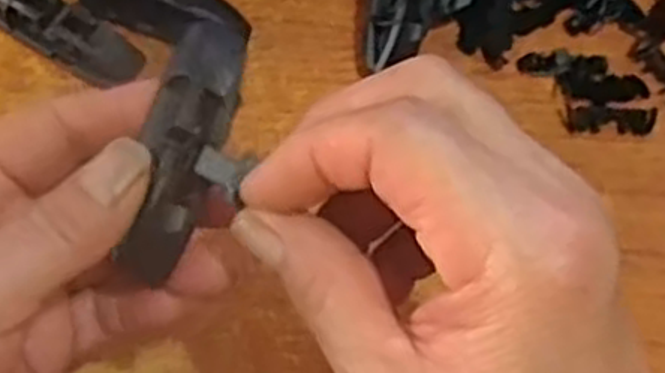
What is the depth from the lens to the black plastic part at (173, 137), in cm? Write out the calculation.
Edge pixels: (214, 20), (157, 286)
Physical size across the view ~ 7.4 cm
Apparent size = sqrt((214 - 157)**2 + (286 - 20)**2) = 272 px
Focal length ~ 1020 px
Depth = focal length * physical size / apparent size = 1020 * 7.4 / 272 = 27.8 cm
